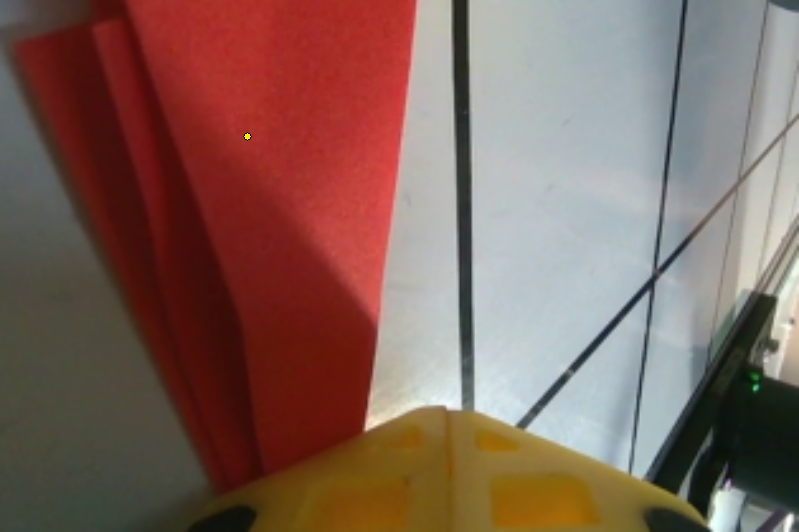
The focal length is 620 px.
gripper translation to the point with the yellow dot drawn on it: left 0.019 metres, then up 0.052 metres, then back 0.011 metres
